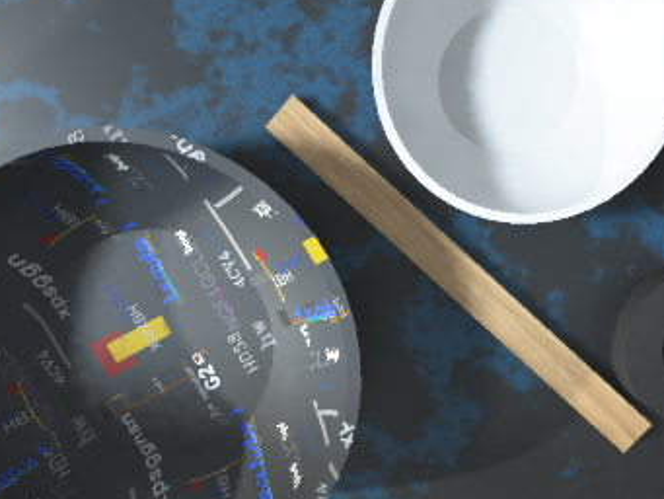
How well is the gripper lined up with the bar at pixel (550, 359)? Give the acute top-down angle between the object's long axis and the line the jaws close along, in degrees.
43°
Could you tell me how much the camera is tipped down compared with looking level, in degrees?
85°
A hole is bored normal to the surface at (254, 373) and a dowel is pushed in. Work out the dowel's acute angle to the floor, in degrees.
90°
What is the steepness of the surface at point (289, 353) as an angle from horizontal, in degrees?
42°
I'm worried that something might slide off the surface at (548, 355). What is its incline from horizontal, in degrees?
0°
